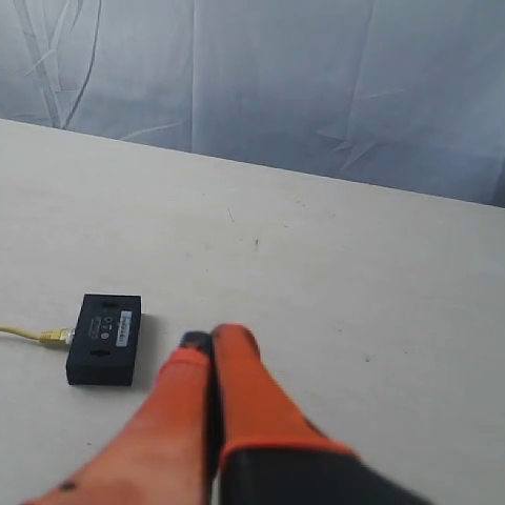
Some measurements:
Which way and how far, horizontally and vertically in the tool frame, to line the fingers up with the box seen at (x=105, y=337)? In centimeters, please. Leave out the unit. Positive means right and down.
-8.7, 17.1
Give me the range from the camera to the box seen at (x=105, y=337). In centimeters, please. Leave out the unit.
44.9
